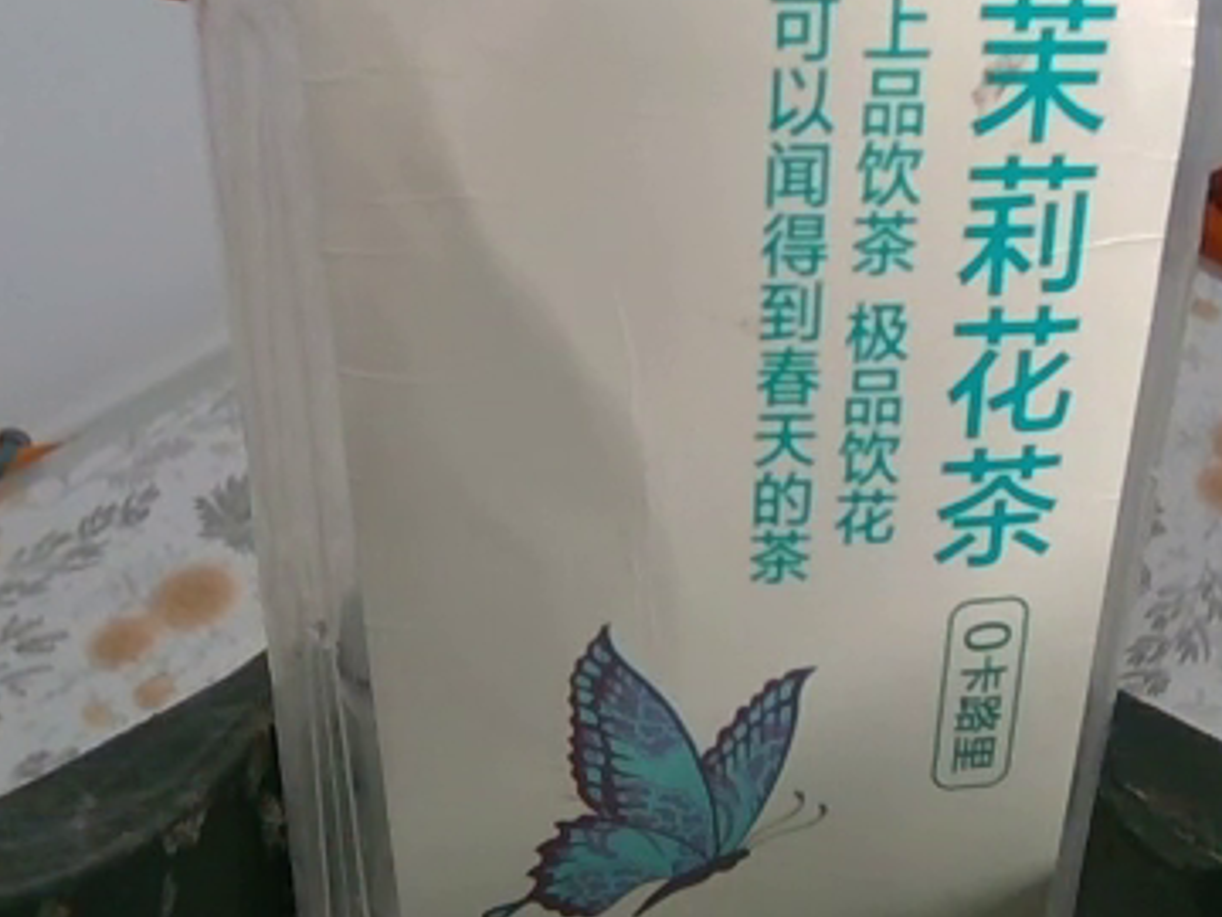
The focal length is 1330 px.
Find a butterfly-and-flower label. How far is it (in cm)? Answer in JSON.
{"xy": [745, 178], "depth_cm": 6.5}
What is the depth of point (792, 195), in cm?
6.6
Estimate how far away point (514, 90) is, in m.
0.063
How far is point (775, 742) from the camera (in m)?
0.078
